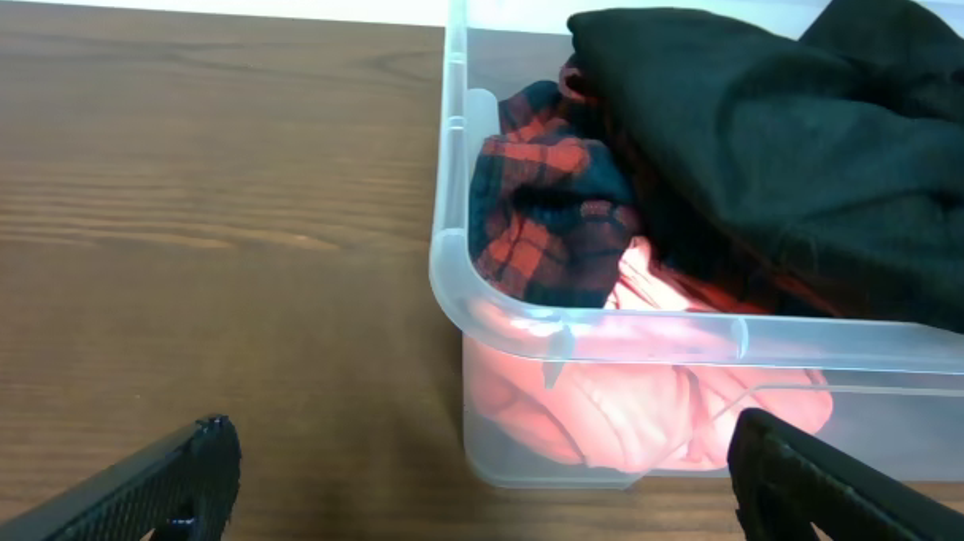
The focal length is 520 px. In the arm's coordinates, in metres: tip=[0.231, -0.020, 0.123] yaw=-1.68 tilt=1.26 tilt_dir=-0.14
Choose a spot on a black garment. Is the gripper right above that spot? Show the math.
Black garment: pixel (804, 135)
Going straight down, the gripper lands: below the picture
Error right in the picture ~ 0.110 m
Error up in the picture ~ 0.107 m
Picture right, in the arm's axes = (cos(yaw), sin(yaw)) = (cos(-1.68), sin(-1.68)) = (-0.109, -0.994)
Picture up, in the arm's axes = (-sin(yaw), cos(yaw)) = (0.994, -0.109)
Move = error right * picture right + error up * picture up = 0.110 * (-0.109, -0.994) + 0.107 * (0.994, -0.109) = (0.094, -0.121) m
New position = tip + move = (0.231, -0.020) + (0.094, -0.121) = (0.325, -0.141) m
Distance to move = sqrt(0.094**2 + (-0.121)**2) = 0.153 m
Lined up (within 0.02 m)? 0.153 >= 0.02, so no
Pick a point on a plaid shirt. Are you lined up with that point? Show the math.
Plaid shirt: pixel (559, 208)
Going straight down, the gripper lands: below the picture
Error right in the picture ~ 0.042 m
Error up in the picture ~ 0.125 m
Picture right, in the arm's axes = (cos(yaw), sin(yaw)) = (cos(-1.68), sin(-1.68)) = (-0.109, -0.994)
Picture up, in the arm's axes = (-sin(yaw), cos(yaw)) = (0.994, -0.109)
Move = error right * picture right + error up * picture up = 0.042 * (-0.109, -0.994) + 0.125 * (0.994, -0.109) = (0.120, -0.055) m
New position = tip + move = (0.231, -0.020) + (0.120, -0.055) = (0.351, -0.075) m
Distance to move = sqrt(0.120**2 + (-0.055)**2) = 0.132 m
Lined up (within 0.02 m)? 0.132 >= 0.02, so no
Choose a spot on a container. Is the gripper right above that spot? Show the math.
Container: pixel (764, 351)
Going straight down, the gripper lands: below the picture
Error right in the picture ~ 0.071 m
Error up in the picture ~ 0.027 m
Picture right, in the arm's axes = (cos(yaw), sin(yaw)) = (cos(-1.68), sin(-1.68)) = (-0.109, -0.994)
Picture up, in the arm's axes = (-sin(yaw), cos(yaw)) = (0.994, -0.109)
Move = error right * picture right + error up * picture up = 0.071 * (-0.109, -0.994) + 0.027 * (0.994, -0.109) = (0.019, -0.074) m
New position = tip + move = (0.231, -0.020) + (0.019, -0.074) = (0.250, -0.094) m
Distance to move = sqrt(0.019**2 + (-0.074)**2) = 0.076 m
Lined up (within 0.02 m)? 0.076 >= 0.02, so no
